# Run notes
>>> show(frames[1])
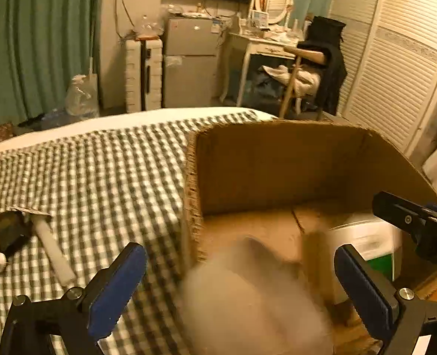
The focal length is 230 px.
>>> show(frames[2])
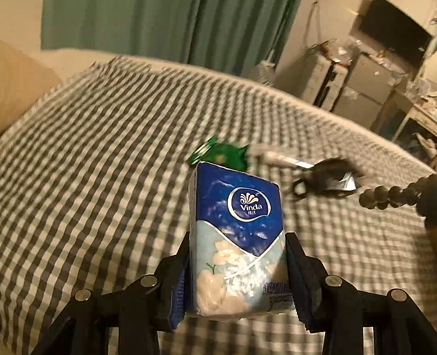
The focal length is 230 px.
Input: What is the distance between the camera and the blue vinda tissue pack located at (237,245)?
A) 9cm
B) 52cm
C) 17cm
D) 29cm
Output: A
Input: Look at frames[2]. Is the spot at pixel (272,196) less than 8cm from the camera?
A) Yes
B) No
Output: B
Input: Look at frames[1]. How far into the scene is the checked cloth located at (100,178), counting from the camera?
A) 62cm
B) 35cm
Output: B
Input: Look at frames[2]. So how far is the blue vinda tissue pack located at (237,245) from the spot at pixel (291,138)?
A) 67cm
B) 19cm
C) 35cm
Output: C
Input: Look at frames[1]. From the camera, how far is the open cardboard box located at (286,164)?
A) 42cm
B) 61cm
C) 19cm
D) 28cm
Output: D
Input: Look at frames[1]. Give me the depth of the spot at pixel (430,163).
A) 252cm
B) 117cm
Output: B
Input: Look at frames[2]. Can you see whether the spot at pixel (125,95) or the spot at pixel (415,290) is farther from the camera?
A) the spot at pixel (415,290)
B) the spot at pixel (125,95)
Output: B
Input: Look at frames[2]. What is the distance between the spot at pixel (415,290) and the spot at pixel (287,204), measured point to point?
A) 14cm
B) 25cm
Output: B
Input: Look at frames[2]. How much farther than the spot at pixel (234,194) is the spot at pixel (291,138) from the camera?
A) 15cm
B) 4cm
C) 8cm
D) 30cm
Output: D
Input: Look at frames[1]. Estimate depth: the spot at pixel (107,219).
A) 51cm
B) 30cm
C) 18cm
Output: B
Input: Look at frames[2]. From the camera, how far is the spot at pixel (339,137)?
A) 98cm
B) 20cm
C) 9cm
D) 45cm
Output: D
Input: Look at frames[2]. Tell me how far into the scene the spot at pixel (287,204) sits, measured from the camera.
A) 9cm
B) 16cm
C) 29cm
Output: C
